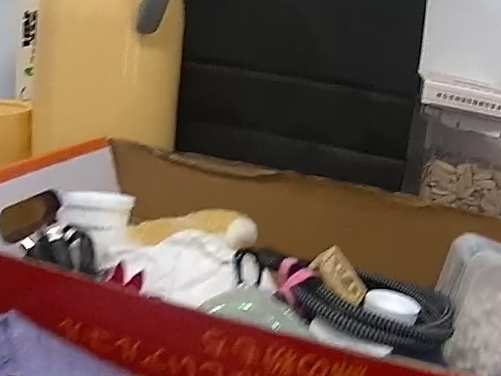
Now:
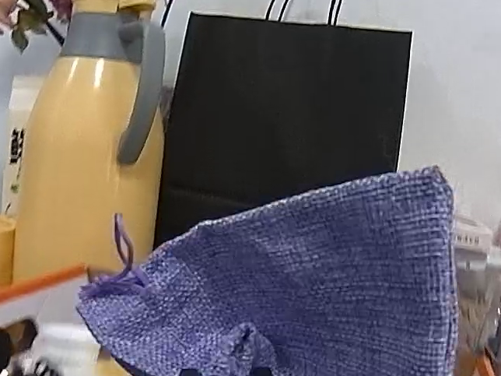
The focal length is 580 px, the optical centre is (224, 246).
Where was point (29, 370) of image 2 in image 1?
[55, 237]
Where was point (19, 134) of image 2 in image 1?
[30, 16]
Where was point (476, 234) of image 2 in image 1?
out of view
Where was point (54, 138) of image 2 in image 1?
[68, 13]
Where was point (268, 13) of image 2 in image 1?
out of view
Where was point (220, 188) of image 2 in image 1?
[242, 59]
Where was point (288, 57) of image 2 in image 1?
out of view
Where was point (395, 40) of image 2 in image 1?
out of view
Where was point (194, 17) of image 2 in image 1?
out of view
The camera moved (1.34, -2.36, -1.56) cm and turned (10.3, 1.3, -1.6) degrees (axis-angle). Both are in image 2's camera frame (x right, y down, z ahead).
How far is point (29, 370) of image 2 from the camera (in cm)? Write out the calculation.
In image 1: (55, 237)
Lens distortion: too large to triangulate
Depth by eye: about 31.8 cm
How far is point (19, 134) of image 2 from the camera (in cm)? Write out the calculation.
In image 1: (30, 16)
Lens distortion: too large to triangulate
Depth by eye: about 60.7 cm
